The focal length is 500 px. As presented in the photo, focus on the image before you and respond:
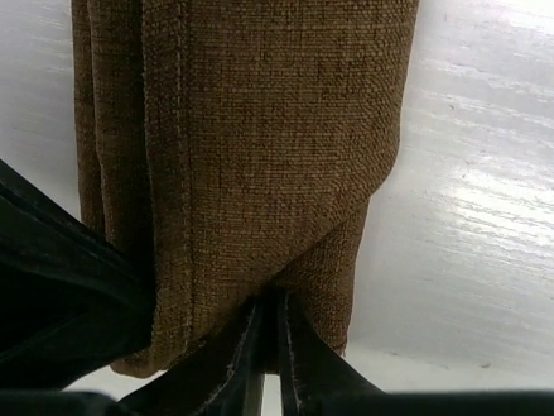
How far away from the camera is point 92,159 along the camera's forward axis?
0.490 feet

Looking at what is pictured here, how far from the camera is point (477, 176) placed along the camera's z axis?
0.143m

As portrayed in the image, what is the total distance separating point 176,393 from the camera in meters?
0.079

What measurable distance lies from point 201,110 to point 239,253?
3.9cm

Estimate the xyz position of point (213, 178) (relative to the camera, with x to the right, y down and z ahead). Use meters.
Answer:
(-0.017, -0.007, 0.133)

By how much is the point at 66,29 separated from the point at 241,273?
8.7 centimetres

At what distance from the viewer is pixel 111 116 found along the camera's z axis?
137 millimetres

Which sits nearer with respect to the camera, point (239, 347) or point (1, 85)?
point (239, 347)

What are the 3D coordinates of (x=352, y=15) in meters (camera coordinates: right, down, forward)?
(0.018, -0.046, 0.123)

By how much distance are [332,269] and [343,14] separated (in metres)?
0.071

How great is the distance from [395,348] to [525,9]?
107mm

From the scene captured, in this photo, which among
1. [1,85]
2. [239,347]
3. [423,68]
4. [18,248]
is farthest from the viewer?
[1,85]

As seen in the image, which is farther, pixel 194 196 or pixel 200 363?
pixel 194 196

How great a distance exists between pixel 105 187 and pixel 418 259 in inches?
3.78

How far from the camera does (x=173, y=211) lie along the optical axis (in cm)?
13.5

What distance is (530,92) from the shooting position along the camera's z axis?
13.4cm

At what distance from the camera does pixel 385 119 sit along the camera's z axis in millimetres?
133

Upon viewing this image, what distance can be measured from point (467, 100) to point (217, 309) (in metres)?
0.092

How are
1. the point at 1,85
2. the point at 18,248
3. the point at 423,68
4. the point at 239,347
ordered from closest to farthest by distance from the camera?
the point at 18,248
the point at 239,347
the point at 423,68
the point at 1,85

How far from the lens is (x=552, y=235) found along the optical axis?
145mm

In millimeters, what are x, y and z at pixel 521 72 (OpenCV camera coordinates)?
(65, -36, 133)

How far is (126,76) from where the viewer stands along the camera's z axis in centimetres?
13.4
